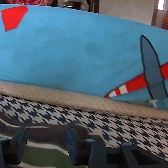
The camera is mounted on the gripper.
more remote of point x=38, y=164 and point x=142, y=103 = point x=142, y=103
depth of the red-striped aeroplane near x=153, y=76 (millimetres) = 331
the red-striped aeroplane near x=153, y=76–point x=92, y=24 distance (millimetres) = 157
point x=117, y=1 z-depth (millimetres) = 3315
